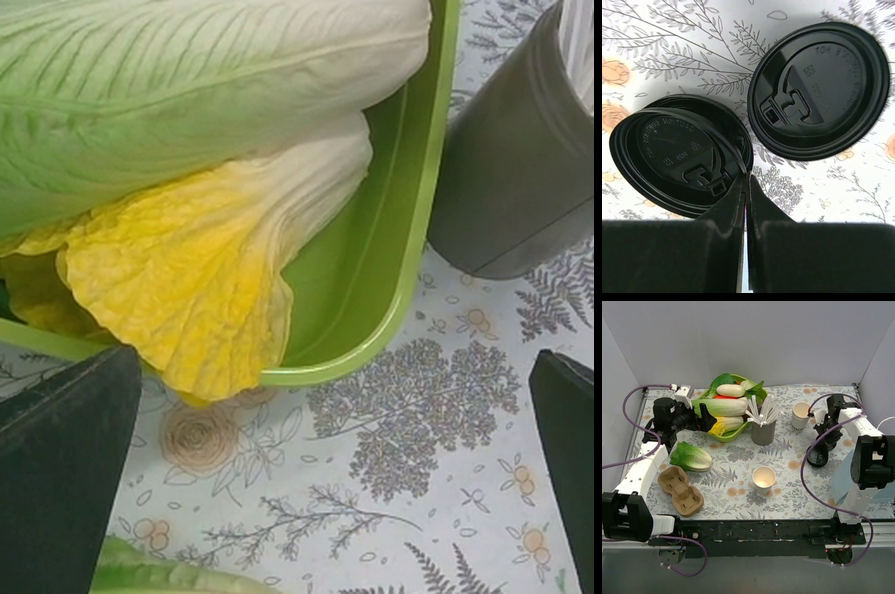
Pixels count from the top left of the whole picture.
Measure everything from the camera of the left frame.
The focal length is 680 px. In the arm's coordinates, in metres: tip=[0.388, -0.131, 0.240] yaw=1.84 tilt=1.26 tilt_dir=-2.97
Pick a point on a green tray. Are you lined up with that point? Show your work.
Green tray: pixel (375, 278)
Going straight down, the gripper lands at: (210, 464)
Gap right in the image ~ 0.068 m
Gap up in the image ~ 0.088 m
Image right, in the arm's axes = (cos(yaw), sin(yaw)) = (cos(1.84), sin(1.84)) = (-0.266, 0.964)
Image up, in the arm's axes = (-sin(yaw), cos(yaw)) = (-0.964, -0.266)
Move = gap right * image right + gap up * image up = 0.068 * (-0.266, 0.964) + 0.088 * (-0.964, -0.266) = (-0.103, 0.042) m
Target = tip + move = (0.388, -0.131) + (-0.103, 0.042) = (0.285, -0.089) m
Length of the move = sqrt((-0.103)**2 + 0.042**2) = 0.111 m
Lined up (within 0.02 m)? 0.111 >= 0.02, so no
